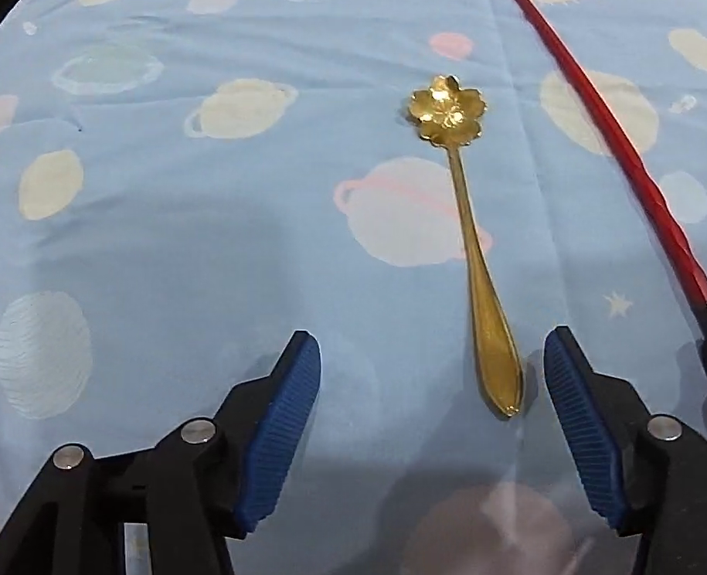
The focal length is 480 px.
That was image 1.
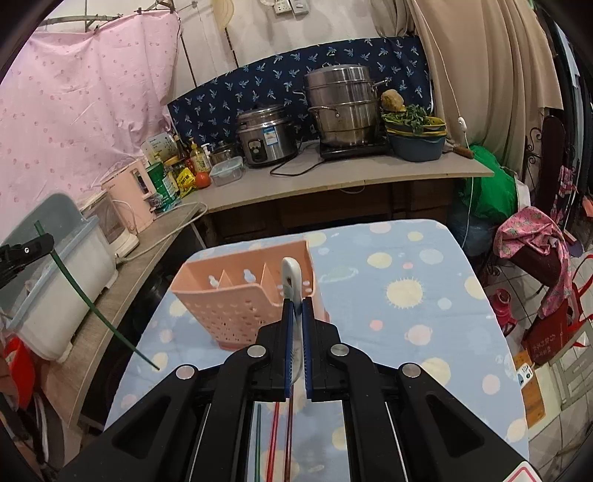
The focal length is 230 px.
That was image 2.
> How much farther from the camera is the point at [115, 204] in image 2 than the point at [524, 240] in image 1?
17.8 inches
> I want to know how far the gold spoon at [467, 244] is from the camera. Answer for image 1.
Approximately 5.7 inches
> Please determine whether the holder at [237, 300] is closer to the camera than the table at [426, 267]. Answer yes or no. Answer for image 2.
Yes
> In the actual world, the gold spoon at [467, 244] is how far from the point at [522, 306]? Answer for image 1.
Approximately 1.0 inches
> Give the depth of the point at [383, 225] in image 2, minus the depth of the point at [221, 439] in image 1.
16.2 inches
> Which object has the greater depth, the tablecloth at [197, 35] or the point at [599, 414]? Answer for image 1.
The tablecloth at [197, 35]
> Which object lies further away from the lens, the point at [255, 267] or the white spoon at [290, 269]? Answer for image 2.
The point at [255, 267]
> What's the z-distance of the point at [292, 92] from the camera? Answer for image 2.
Approximately 37.8 inches
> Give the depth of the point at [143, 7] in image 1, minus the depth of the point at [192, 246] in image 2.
-24.1 inches
